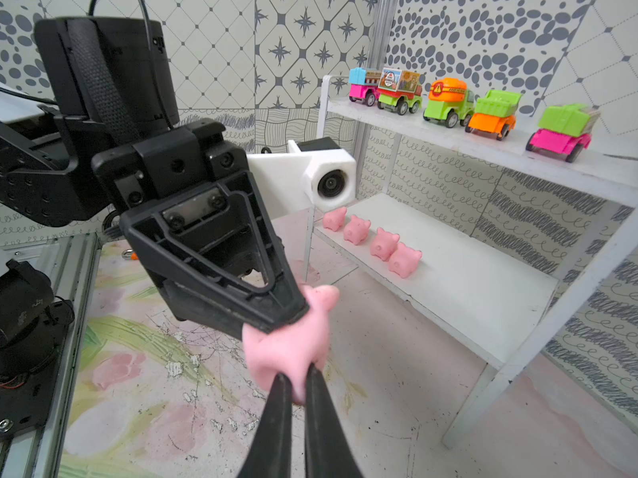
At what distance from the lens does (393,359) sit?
0.45 meters

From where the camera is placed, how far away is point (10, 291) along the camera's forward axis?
284 millimetres

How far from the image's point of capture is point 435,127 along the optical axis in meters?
0.26

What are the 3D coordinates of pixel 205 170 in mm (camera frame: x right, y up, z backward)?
(-60, 33, -134)

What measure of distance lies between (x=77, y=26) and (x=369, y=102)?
267mm

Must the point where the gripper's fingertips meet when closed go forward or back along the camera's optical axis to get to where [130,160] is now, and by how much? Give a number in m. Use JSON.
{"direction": "forward", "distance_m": 0.019}

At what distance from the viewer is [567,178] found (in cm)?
20.4

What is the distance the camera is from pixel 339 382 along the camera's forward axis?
0.41m

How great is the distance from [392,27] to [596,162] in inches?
24.66

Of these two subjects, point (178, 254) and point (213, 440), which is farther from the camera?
point (213, 440)

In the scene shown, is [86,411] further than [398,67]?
No

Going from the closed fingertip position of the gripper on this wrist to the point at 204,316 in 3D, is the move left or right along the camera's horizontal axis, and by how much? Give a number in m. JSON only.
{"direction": "left", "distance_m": 0.044}

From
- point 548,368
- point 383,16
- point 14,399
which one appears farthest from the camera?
point 383,16

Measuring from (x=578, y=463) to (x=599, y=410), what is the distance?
10.9 centimetres

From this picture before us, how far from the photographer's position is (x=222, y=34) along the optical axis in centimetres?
51.8

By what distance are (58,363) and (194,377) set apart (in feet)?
0.65

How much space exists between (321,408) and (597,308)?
1.889 feet

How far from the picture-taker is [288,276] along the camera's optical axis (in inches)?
4.04

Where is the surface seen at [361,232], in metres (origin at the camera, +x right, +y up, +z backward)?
(0.059, 0.010, -0.393)

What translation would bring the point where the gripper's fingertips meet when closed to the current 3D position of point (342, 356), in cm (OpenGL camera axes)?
(4.4, -12.8, -34.6)

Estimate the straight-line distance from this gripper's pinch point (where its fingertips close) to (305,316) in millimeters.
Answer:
23

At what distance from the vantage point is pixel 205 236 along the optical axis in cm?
12.5

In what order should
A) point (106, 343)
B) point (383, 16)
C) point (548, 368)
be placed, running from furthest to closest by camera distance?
point (383, 16)
point (548, 368)
point (106, 343)

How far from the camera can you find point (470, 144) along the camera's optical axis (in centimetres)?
23.7

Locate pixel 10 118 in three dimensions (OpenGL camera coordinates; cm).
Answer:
(-21.3, 7.7, -16.3)

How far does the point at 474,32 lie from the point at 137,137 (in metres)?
0.63

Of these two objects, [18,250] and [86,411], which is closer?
[86,411]
